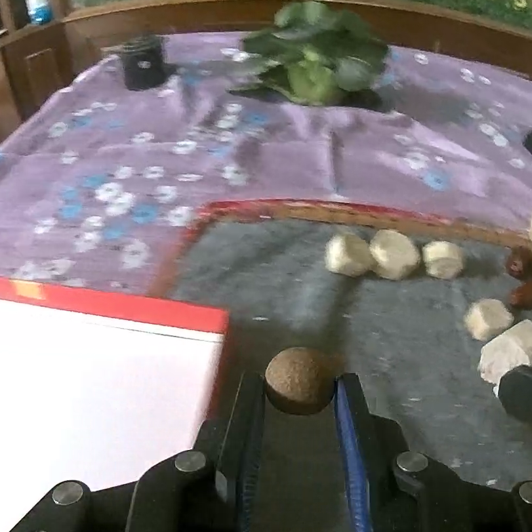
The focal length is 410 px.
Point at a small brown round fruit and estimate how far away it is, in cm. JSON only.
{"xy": [300, 376], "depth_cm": 11.4}
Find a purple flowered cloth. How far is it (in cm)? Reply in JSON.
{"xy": [89, 195], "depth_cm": 31.1}
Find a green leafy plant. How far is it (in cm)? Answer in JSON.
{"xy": [319, 56], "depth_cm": 36.6}
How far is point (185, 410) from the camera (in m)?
0.189
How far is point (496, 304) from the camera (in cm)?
22.9
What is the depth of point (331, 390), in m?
0.116
